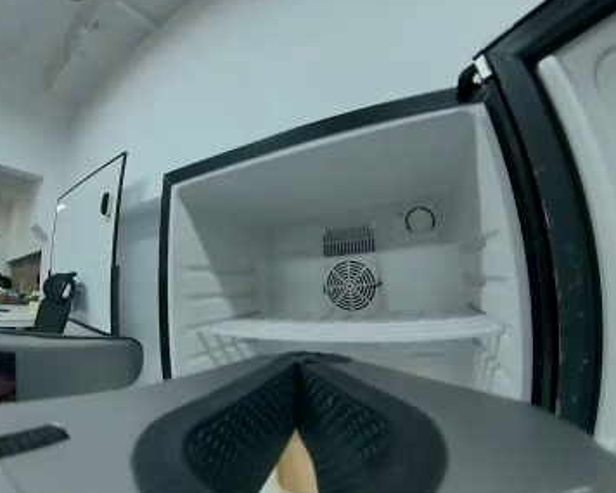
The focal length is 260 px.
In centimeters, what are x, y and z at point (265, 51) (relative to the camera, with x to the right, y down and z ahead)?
(-17.4, -83.2, 93.0)

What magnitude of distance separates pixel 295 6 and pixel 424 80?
0.755 meters

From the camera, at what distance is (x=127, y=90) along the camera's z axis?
1511 mm

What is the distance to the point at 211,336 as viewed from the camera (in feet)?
1.190

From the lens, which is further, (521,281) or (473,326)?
(473,326)

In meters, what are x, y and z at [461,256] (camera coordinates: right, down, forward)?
(0.224, 0.018, 0.357)

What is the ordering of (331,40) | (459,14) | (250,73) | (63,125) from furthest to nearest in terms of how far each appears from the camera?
(63,125) → (250,73) → (331,40) → (459,14)

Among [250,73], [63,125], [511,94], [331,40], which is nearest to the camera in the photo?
[511,94]

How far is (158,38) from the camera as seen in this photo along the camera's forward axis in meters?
1.442

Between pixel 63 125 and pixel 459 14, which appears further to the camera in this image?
pixel 63 125

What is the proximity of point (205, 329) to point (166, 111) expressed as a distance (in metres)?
1.375

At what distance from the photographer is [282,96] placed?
0.858 m

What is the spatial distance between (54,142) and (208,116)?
2489 millimetres

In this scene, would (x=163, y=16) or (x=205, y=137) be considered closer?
(x=205, y=137)

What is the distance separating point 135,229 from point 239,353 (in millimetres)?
1249

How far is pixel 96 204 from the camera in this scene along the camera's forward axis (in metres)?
1.180

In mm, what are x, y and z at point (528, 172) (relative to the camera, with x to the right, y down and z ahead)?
(146, -46, 140)

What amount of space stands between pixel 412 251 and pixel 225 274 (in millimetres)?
299

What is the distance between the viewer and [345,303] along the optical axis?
0.427 m

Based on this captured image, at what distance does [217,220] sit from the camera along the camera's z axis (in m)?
0.396

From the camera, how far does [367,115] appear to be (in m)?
0.230

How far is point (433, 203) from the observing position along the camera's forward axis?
1.271 ft

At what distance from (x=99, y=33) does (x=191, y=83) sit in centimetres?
144.0
